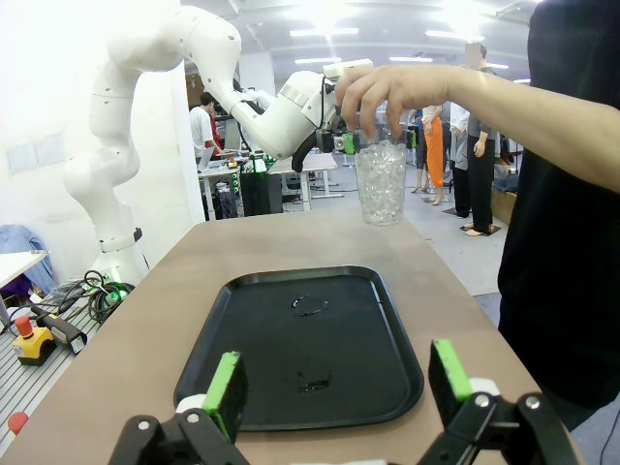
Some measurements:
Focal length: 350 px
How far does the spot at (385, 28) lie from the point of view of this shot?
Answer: ~15.2 ft
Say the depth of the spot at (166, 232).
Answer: ~6.6 ft
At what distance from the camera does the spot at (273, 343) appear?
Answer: ~1.4 ft
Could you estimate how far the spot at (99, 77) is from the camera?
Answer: ~2.3 ft
